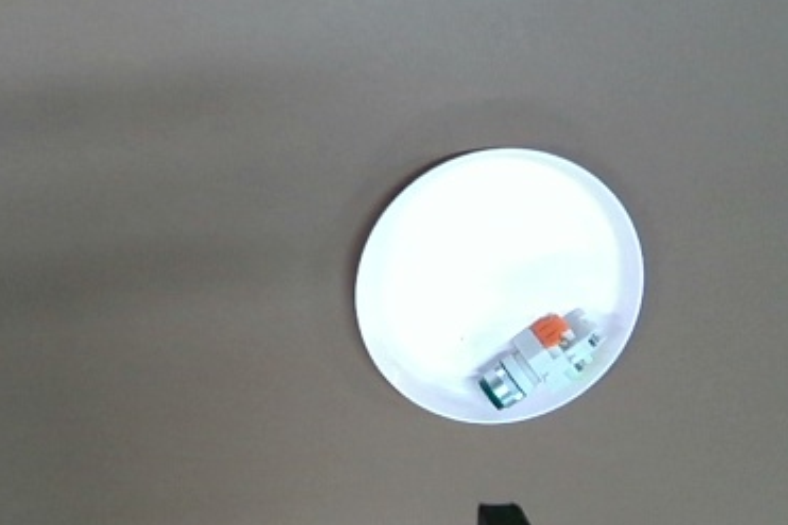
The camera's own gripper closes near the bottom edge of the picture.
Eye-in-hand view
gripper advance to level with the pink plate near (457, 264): 36.8 cm
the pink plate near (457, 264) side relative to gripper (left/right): Right
